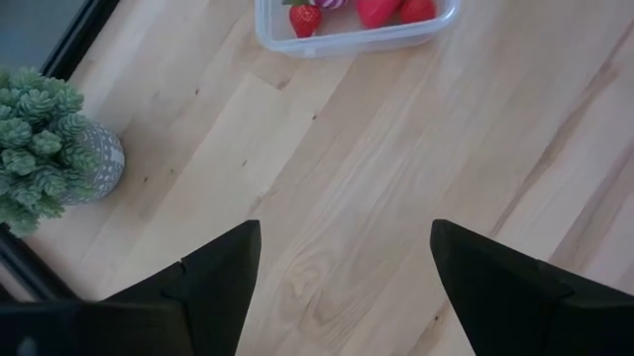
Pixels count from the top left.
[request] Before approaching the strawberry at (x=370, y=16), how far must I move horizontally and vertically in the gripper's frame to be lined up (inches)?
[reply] 1.4 right and 3.8 up
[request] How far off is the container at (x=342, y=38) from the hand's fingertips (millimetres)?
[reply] 214
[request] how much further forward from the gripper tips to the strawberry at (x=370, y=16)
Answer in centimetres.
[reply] 22.9
